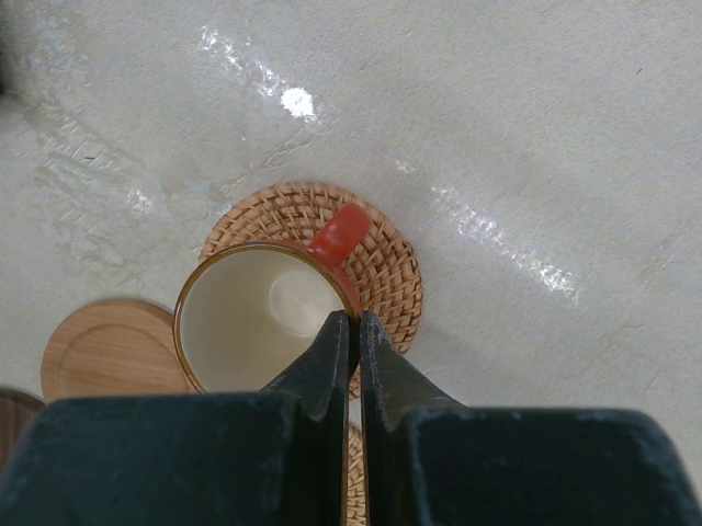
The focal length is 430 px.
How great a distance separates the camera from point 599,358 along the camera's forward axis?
198 mm

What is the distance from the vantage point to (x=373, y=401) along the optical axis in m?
0.074

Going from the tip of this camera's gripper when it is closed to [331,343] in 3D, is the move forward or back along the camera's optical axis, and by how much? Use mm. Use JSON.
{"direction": "back", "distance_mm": 39}

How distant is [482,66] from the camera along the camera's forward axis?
18.3cm

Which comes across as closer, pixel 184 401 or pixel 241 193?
pixel 184 401

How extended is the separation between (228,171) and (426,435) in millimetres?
189

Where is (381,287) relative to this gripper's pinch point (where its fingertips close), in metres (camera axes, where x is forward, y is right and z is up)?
(0.046, 0.011, 0.010)

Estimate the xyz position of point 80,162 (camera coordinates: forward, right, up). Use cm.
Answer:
(20.5, -13.4, 5.1)

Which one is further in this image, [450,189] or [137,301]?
[137,301]

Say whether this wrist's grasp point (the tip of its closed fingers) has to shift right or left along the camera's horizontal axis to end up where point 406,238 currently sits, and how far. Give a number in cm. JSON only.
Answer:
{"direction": "right", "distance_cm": 2.3}

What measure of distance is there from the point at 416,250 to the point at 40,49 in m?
0.197

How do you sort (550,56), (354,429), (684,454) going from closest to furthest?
(354,429) → (550,56) → (684,454)

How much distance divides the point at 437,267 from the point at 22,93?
21.2cm

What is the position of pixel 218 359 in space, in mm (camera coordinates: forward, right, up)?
(159, -52, -33)

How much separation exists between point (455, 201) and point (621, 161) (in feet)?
0.236

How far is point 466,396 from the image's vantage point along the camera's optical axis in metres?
0.207

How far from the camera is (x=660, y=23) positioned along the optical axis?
17.4cm

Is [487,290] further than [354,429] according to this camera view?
Yes

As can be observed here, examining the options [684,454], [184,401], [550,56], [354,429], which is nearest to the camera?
[184,401]

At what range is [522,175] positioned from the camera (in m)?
0.188

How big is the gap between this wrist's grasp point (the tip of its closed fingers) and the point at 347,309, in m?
0.013

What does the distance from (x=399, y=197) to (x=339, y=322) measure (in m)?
0.084

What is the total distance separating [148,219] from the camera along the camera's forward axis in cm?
20.6

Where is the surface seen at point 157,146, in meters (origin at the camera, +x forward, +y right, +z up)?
(0.200, -0.095, 0.058)

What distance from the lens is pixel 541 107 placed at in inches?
7.21

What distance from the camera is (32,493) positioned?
3.0 cm

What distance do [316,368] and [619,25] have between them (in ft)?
0.615
